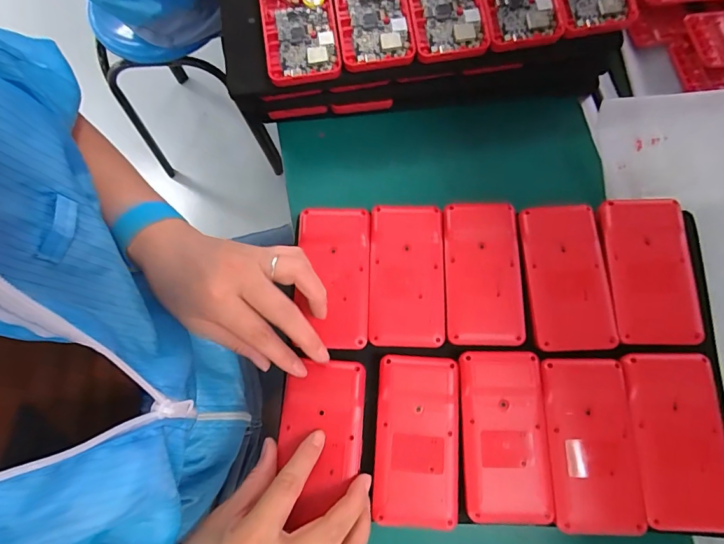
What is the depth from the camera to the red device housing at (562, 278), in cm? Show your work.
Opposite edges: (556, 206), (578, 351)
True size across the view ≈ 11.9 cm
Size in the image = √((578 − 556)² + (351 − 206)²) = 147 px
Focal length ≈ 410 px
Depth = focal length × true size ÷ size in the image = 410 × 11.9 ÷ 147 = 33.2 cm
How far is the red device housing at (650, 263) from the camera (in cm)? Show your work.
Opposite edges: (638, 200), (663, 345)
True size across the view ≈ 12.0 cm
Size in the image = √((663 − 638)² + (345 − 200)²) = 147 px
Depth = focal length × true size ÷ size in the image = 410 × 12.0 ÷ 147 = 33.5 cm
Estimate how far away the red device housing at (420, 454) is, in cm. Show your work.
Opposite edges: (419, 357), (414, 527)
True size across the view ≈ 12.9 cm
Size in the image = √((419 − 414)² + (527 − 357)²) = 170 px
Depth = focal length × true size ÷ size in the image = 410 × 12.9 ÷ 170 = 31.1 cm
